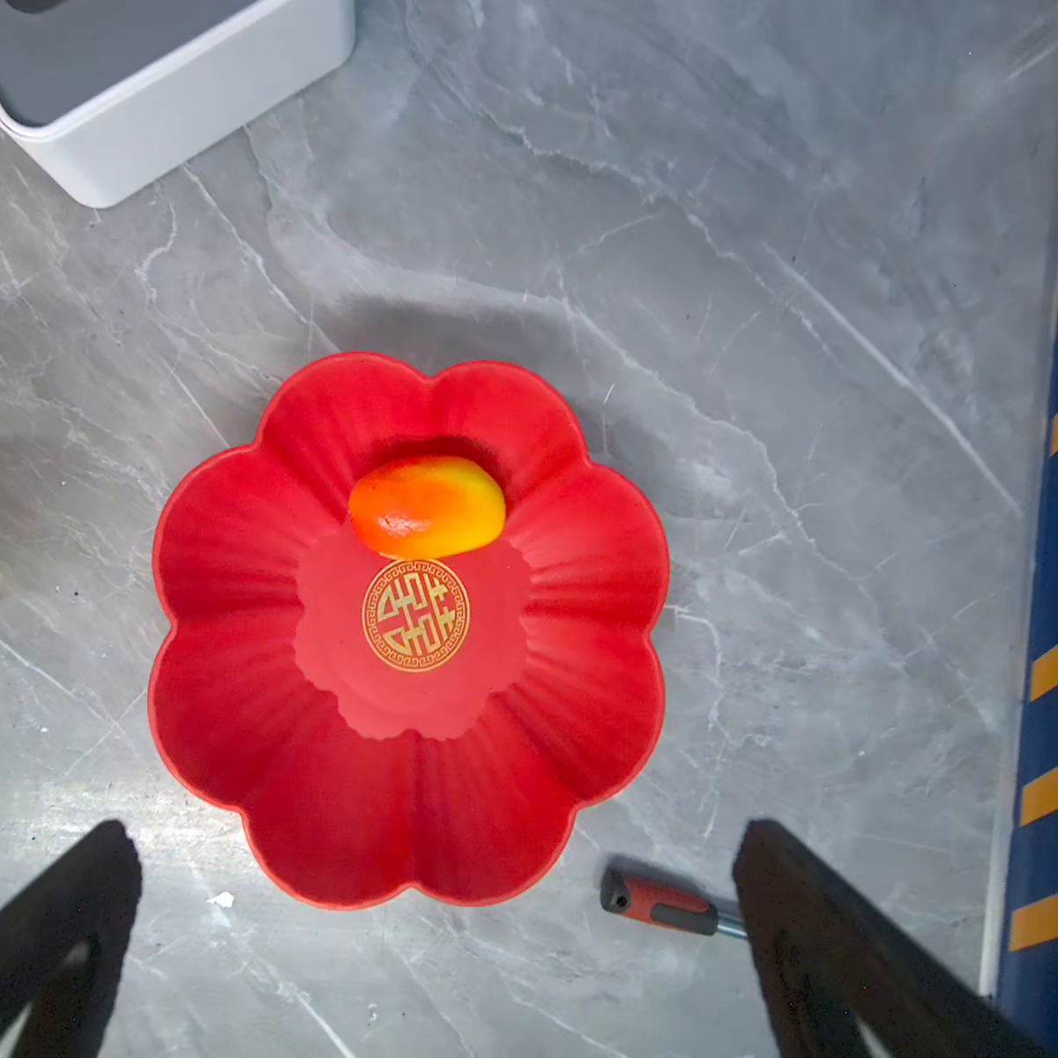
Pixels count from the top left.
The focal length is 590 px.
Which is bigger in real life, the red flower dish located at (260,733) or the red-yellow mango?
A: the red flower dish
B: the red-yellow mango
A
Horizontally speaking, does the white-and-grey box located at (168,119) need to move left or right to be in the middle of the image?
A: left
B: right
B
From what you can see on screen, is the red-yellow mango up or down from the white-and-grey box located at (168,119)?
A: down
B: up
A
The red flower dish located at (260,733) stays put; if you carried the red-yellow mango there, would you move it right or left across the image?
A: right
B: left
B
For the red flower dish located at (260,733) to reach the red-yellow mango, which vertical direction in the image does it need to move?
A: up
B: down
A
